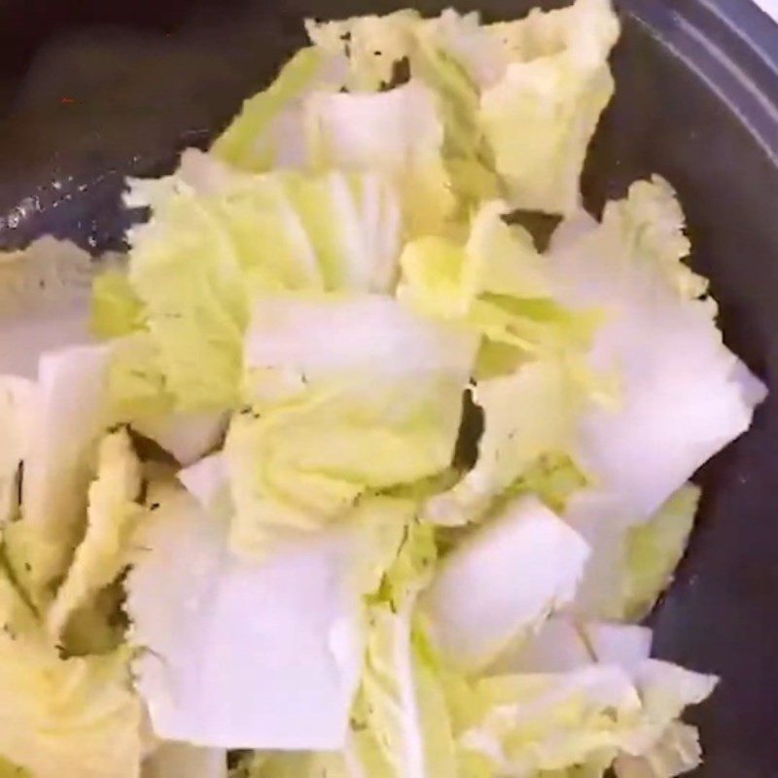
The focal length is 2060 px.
Would you say the chopped napa cabbage piece at (x=650, y=351) sits under 30 centimeters away from the camera? True or false?
Answer: false
Where along the depth axis is the pale green cabbage leaf at (x=339, y=409), counting from the camera? Use a full sentence.
Answer: The estimated depth of the pale green cabbage leaf at (x=339, y=409) from the camera is 49.2 centimeters.
Need depth of pixel (x=477, y=540) from the camera. Use a full sentence.
Answer: The estimated depth of pixel (x=477, y=540) from the camera is 51.0 centimeters.
Length of the straight line joining the pale green cabbage leaf at (x=339, y=409) and pixel (x=477, y=540)? Use a full sentence.
Answer: Between the pale green cabbage leaf at (x=339, y=409) and pixel (x=477, y=540), the distance is 5.0 centimeters.
Estimate the true distance between the chopped napa cabbage piece at (x=650, y=351) and pixel (x=74, y=486). Use a full sentence.
Answer: The 3D distance between the chopped napa cabbage piece at (x=650, y=351) and pixel (x=74, y=486) comes to 14.9 centimeters.
Report the depth value at pixel (x=74, y=486). Tell me briefly.
Answer: The camera sees pixel (x=74, y=486) at a depth of 51.5 centimeters.
